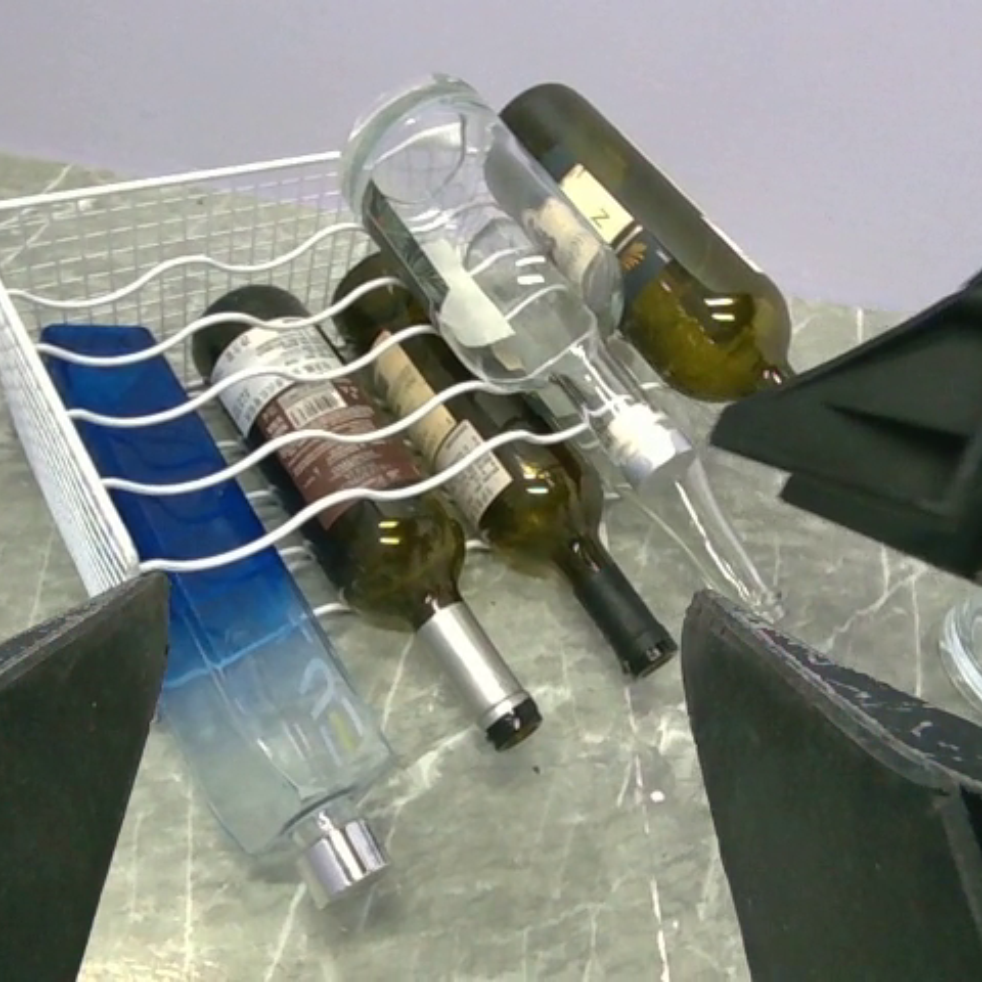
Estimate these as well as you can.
Q: Is the blue bottle near <266, 715> located on the left relative to the gripper in this image?
A. Yes
B. No
A: A.
Q: Which way to the wine bottle near <706, 326> from the tool tip, left or right?
A. left
B. right
A: B.
Q: How far in front of the tool tip does the wine bottle near <706, 326> sit along the gripper's axis, ignoring sideways offset?
A. 48.2 cm
B. 27.0 cm
A: B.
Q: How far is the blue bottle near <266, 715> in front of your fingers, counting only the direction they point?
A. 14.3 cm
B. 7.6 cm
A: B.
